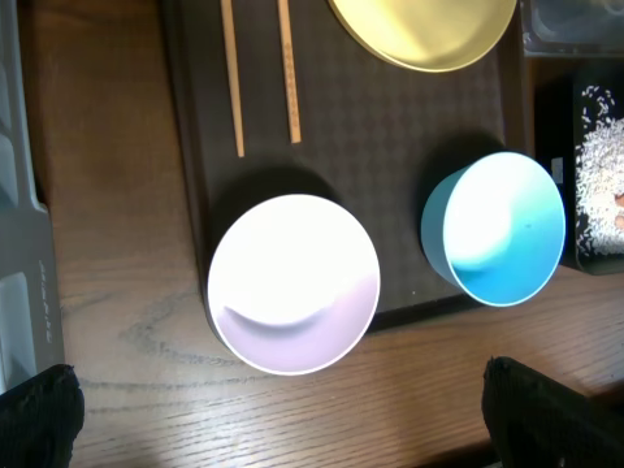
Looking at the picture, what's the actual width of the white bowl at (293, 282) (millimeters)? Looks like 120 millimeters.
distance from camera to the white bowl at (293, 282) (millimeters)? About 324 millimeters.
